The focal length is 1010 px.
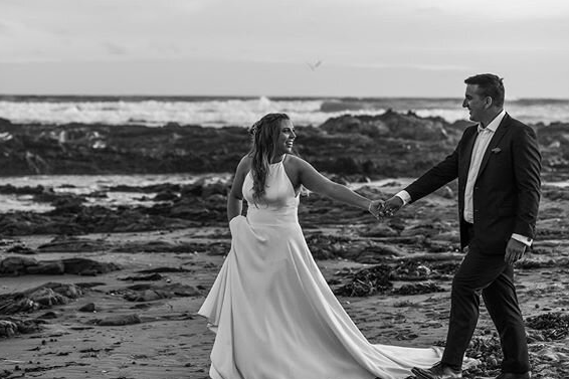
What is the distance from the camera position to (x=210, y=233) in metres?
16.0

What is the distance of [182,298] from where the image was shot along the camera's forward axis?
10.4 meters

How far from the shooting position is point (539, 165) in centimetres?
598

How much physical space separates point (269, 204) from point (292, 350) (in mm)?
960

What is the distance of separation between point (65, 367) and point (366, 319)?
2.76 m

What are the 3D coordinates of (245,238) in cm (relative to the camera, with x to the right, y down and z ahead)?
(-25, 32, 662)

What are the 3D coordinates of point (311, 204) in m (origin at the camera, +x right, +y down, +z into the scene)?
(0.50, 0.28, 19.01)

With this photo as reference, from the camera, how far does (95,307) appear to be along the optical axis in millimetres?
9852

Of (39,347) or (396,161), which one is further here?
(396,161)

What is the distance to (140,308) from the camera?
9.89m

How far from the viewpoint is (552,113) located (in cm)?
6784

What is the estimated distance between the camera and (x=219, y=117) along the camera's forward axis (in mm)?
59824

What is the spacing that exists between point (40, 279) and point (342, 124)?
95.2ft

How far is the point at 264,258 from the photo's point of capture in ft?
21.6

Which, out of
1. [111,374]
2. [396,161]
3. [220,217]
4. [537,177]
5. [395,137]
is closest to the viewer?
[537,177]

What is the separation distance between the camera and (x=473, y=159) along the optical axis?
20.3 ft

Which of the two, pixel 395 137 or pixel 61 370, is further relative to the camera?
pixel 395 137

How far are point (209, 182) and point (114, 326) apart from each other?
13.6 metres

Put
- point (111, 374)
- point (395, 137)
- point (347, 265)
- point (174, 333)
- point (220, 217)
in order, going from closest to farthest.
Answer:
point (111, 374)
point (174, 333)
point (347, 265)
point (220, 217)
point (395, 137)

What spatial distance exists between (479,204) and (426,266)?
5543mm

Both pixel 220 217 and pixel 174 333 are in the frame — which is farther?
pixel 220 217

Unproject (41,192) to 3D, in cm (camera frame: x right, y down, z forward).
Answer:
(-546, 7, 2255)

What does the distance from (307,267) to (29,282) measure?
19.5ft
